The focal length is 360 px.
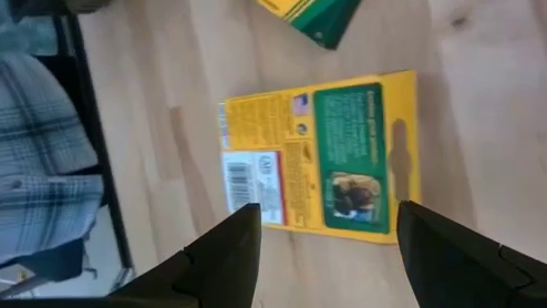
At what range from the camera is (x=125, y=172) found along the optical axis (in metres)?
0.303

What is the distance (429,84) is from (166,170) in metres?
0.191

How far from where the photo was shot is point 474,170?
132 mm

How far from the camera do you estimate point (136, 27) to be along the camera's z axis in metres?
0.267

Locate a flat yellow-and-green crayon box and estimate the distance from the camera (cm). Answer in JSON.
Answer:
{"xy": [320, 156], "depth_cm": 16.5}

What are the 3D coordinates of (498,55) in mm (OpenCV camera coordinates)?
(80, -35, 122)

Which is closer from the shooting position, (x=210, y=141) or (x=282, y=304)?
(x=282, y=304)

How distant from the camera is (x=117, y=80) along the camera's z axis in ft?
0.960

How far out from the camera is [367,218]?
15.3cm

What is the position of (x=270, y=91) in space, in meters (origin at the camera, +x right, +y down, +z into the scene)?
(-0.001, -0.033, 0.194)

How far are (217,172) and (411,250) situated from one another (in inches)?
5.93

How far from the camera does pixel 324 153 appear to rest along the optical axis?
16.3 cm

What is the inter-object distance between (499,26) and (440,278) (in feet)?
0.304

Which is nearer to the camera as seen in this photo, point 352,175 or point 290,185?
point 352,175

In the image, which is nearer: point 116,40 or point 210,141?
point 210,141

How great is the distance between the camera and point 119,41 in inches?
11.18

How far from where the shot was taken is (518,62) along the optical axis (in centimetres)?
11.9

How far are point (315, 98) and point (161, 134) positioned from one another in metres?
0.142
